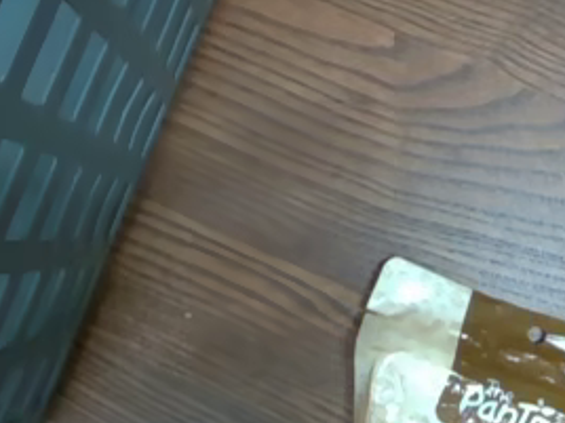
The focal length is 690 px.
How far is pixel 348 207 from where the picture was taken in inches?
12.92

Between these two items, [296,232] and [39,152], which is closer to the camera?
[39,152]

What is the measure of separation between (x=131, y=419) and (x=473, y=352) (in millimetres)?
164

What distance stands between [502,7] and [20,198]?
0.245 m

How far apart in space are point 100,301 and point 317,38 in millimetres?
166

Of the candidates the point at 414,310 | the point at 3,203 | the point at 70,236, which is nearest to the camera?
the point at 3,203

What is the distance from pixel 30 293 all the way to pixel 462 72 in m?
0.218

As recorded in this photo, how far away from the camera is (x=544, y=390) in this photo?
296 mm

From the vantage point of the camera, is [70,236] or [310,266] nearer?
[70,236]

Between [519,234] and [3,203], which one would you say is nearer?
[3,203]

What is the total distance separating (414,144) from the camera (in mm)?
328

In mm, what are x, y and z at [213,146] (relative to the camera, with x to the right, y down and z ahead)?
(-33, -32, 338)

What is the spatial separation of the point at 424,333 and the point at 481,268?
1.69 inches

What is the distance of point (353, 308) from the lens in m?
0.324

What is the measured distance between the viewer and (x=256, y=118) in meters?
0.337

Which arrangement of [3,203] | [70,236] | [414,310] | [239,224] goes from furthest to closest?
[239,224] > [414,310] > [70,236] > [3,203]

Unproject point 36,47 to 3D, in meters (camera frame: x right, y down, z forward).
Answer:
(-0.059, -0.040, 0.171)

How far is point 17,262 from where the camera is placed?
208 mm

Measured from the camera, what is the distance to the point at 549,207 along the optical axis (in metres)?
0.318

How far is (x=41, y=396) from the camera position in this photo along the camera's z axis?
298 mm

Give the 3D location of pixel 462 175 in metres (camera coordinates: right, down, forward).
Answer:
(0.087, -0.017, 0.324)

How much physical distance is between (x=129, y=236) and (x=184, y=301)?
42 mm

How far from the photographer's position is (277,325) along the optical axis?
32.7cm
